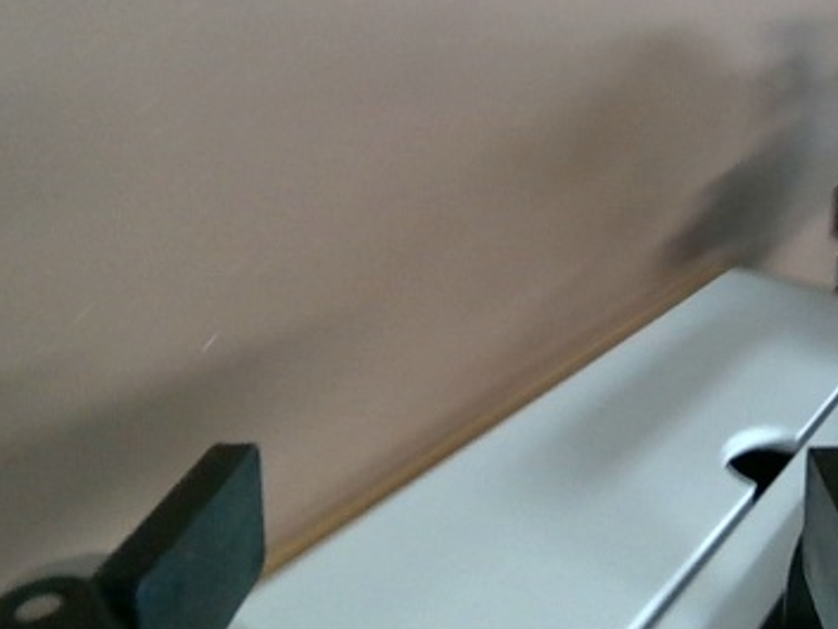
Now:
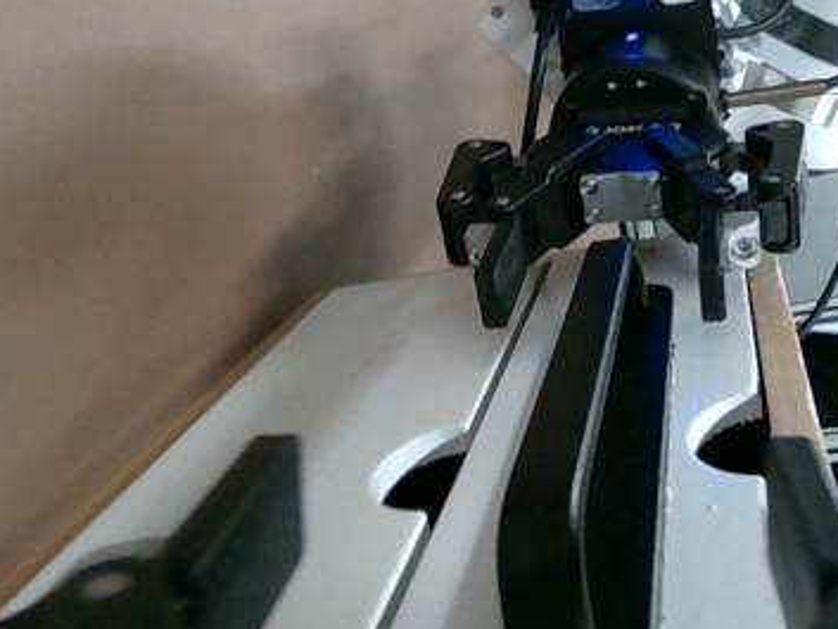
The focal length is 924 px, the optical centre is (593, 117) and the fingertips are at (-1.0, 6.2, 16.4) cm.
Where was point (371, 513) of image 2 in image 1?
[713, 473]
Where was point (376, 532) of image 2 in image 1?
[716, 489]
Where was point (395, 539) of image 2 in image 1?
[727, 500]
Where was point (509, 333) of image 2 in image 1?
out of view
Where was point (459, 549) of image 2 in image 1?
[766, 528]
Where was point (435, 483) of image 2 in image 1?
[766, 468]
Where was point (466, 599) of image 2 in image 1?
[761, 568]
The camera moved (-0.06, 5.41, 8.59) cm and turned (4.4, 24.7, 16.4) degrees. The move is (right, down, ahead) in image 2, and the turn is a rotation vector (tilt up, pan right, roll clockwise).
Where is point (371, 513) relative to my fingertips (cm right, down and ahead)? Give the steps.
Match in image 1: (713, 473)
Lens distortion: too large to triangulate
Estimated depth ≈ 22.9 cm
Right of the camera = (x − centre x) × depth ÷ focal length = (371 − 593) × 22.9 ÷ 924 = -5.5 cm
Down from the camera = (y − centre y) × depth ÷ focal length = (513 − 117) × 22.9 ÷ 924 = 9.8 cm
From the fingertips = (right, down, depth) − fingertips = (-5.5, 9.8, 22.9) − (-1.0, 6.2, 16.4) = (-4.5, 3.6, 6.5) cm
Would closing now pinch that exact spot? no
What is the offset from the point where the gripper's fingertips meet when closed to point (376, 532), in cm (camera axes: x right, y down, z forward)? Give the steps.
Match in image 1: (716, 489)
Lens distortion: too large to triangulate
Estimated depth ≈ 22.0 cm
Right of the camera = (x − centre x) × depth ÷ focal length = (376 − 593) × 22.0 ÷ 924 = -5.2 cm
Down from the camera = (y − centre y) × depth ÷ focal length = (532 − 117) × 22.0 ÷ 924 = 9.9 cm
From the fingertips = (right, down, depth) − fingertips = (-5.2, 9.9, 22.0) − (-1.0, 6.2, 16.4) = (-4.2, 3.7, 5.6) cm
Would closing now pinch that exact spot? no
